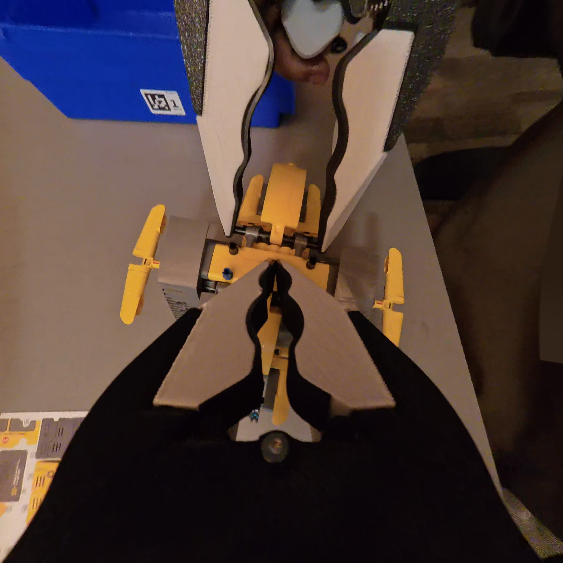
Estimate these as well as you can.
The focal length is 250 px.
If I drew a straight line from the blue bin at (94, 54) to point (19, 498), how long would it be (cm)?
41.2

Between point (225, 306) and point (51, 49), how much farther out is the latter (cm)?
14.0

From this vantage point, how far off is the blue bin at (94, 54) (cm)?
24.0

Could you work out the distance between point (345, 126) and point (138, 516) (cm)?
14.4

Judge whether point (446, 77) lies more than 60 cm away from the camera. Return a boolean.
true

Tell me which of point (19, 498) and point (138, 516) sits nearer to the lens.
point (138, 516)

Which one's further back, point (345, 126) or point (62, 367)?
point (62, 367)

